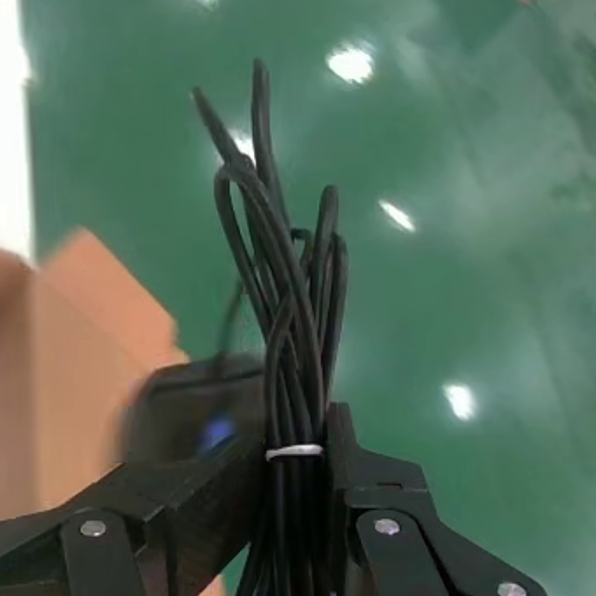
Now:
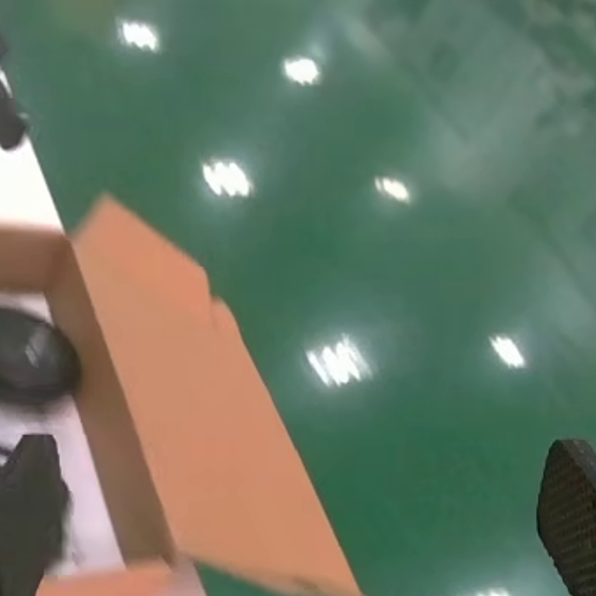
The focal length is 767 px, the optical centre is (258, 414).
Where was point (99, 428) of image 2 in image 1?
[2, 496]
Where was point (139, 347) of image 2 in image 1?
[72, 414]
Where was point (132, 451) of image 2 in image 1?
hidden
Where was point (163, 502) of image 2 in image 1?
out of view
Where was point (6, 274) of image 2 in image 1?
out of view
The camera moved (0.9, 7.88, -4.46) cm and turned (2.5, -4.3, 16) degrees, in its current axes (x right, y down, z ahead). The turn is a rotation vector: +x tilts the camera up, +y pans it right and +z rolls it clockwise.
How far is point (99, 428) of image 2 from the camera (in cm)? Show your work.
Match in image 1: (2, 496)
Lens distortion: small
With the camera's turn undone = (2, 496) rotated by (-2.5, 4.3, -16) degrees = (99, 586)
Parallax in y = 586 - 428 = 158 px
Pixels from centre = 586 - 414 = 172 px
Depth = (focal length × move down - pixels from centre × move ahead) / parallax = (767 × 7.88 - 172 × (-4.46)) / 158 = (6043.96 - (-767.12)) / 158 = 6811.08 / 158 = 43.1 cm
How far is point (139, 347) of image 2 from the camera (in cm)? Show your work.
Match in image 1: (72, 414)
Lens distortion: small
With the camera's turn undone = (72, 414) rotated by (-2.5, 4.3, -16) degrees = (143, 490)
Parallax in y = 490 - 347 = 143 px
Pixels from centre = 490 - 414 = 76 px
Depth = (focal length × move down - pixels from centre × move ahead) / parallax = (767 × 7.88 - 76 × (-4.46)) / 143 = (6043.96 - (-338.96)) / 143 = 6382.92 / 143 = 44.6 cm
